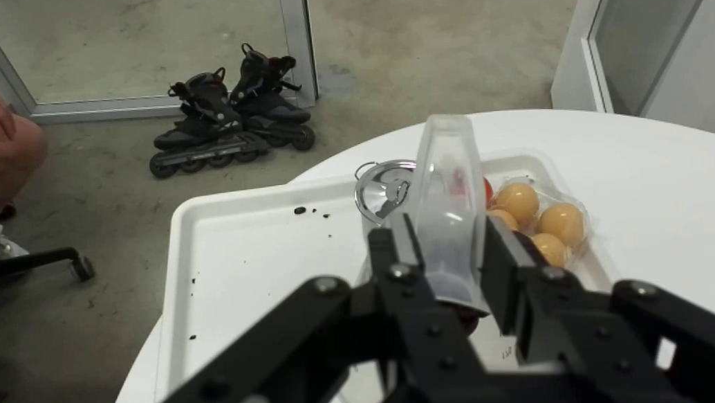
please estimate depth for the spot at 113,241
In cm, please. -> About 157.7 cm.
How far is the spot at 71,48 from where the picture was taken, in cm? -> About 217.4 cm.
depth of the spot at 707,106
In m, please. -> About 0.787 m.
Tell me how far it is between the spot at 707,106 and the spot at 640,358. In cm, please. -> About 86.5 cm.
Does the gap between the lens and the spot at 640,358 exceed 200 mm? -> No.
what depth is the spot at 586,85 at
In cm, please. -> About 130.7 cm.
